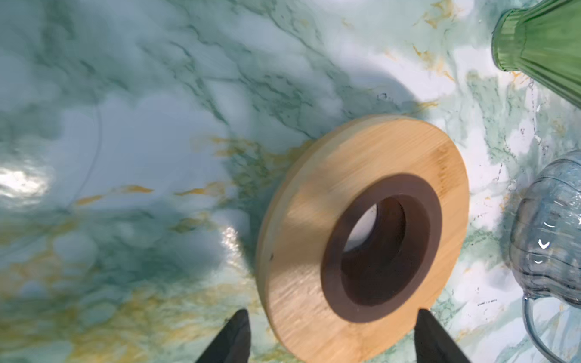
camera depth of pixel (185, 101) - 9.6 cm
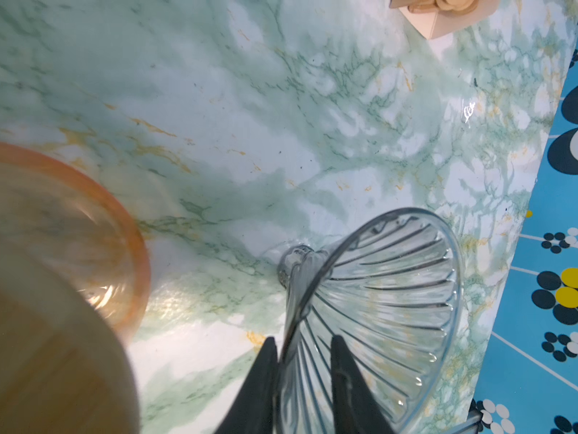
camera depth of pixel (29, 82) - 10.1 cm
